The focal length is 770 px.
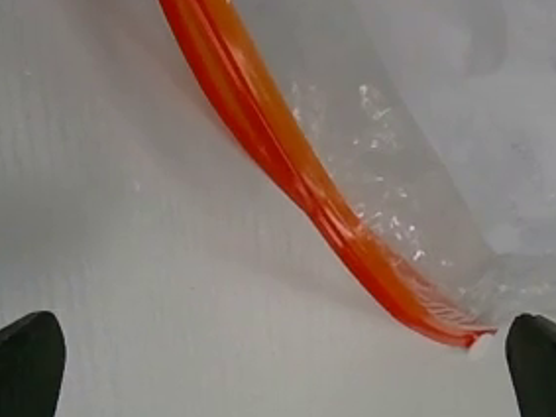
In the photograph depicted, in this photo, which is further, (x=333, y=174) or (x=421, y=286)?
(x=333, y=174)

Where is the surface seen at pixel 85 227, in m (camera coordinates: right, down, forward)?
(-0.060, 0.006, 0.240)

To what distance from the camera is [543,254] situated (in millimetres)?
361

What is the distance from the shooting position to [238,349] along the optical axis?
27.4cm

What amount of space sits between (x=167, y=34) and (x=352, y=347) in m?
0.139

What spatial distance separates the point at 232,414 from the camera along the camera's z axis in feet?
0.903

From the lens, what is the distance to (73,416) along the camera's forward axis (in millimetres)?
243

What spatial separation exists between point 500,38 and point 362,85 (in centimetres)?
7.8

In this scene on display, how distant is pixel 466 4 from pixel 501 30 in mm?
24

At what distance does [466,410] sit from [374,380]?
60mm

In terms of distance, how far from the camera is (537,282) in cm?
36.0

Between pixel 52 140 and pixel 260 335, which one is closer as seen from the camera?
pixel 52 140

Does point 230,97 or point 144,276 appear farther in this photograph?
point 144,276

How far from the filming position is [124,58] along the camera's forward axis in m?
0.241

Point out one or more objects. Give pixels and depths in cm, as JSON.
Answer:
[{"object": "thin orange-red zipper strip", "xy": [260, 115], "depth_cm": 19.6}]

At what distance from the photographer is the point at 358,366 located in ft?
1.000

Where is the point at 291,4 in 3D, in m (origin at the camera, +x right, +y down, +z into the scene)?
(0.005, -0.071, 0.272)

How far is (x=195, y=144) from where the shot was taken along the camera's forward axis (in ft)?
0.844
